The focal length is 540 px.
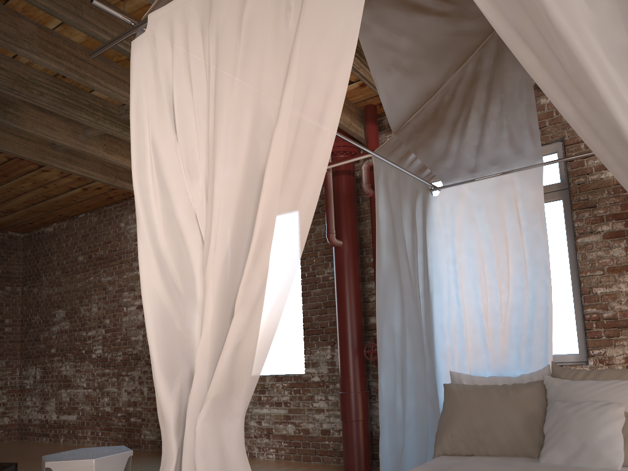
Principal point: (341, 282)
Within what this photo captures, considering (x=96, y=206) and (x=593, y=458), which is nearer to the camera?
(x=593, y=458)

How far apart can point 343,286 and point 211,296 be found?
3.68m

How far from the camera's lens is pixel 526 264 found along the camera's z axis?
313 centimetres

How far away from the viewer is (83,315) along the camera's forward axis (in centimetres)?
789

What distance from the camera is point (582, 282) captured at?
4154mm

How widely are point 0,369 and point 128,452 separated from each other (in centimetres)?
626

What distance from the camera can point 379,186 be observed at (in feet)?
9.64

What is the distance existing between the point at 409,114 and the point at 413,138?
0.21 meters

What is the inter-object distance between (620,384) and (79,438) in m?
7.36

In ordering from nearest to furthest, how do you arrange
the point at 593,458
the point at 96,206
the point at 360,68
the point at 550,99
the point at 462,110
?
the point at 550,99
the point at 593,458
the point at 462,110
the point at 360,68
the point at 96,206

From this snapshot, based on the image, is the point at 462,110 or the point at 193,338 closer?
the point at 193,338

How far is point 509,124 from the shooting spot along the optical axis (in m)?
2.96

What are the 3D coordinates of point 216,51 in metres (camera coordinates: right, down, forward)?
(-0.33, -0.60, 1.41)

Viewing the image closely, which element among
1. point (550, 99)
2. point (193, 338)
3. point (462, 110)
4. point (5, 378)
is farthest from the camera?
point (5, 378)

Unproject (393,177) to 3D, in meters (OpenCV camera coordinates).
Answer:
(0.29, -0.59, 3.06)

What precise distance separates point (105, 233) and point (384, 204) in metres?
6.03

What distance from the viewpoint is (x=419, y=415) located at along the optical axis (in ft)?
9.64

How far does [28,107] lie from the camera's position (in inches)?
192

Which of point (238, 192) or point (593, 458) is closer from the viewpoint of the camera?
point (238, 192)

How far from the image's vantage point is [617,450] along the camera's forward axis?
7.77 feet

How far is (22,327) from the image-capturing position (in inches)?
348

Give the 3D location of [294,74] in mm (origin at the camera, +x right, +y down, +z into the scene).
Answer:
(-110, -476, 1240)

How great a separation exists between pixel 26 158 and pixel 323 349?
357 cm
